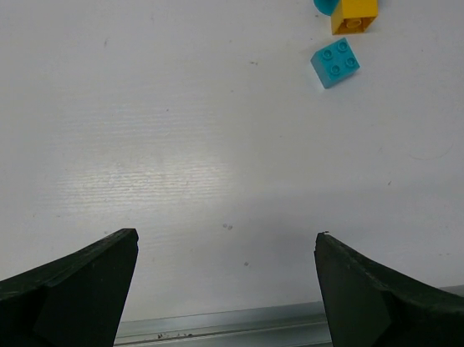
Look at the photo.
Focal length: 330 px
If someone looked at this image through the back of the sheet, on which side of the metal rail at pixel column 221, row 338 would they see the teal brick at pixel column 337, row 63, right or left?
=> left
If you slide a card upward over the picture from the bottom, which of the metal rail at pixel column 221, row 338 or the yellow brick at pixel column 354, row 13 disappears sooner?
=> the metal rail
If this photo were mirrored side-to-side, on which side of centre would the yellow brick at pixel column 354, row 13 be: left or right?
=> left
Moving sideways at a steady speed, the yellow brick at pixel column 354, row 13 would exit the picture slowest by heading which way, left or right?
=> left
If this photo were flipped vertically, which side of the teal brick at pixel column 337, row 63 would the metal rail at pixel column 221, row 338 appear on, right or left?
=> left
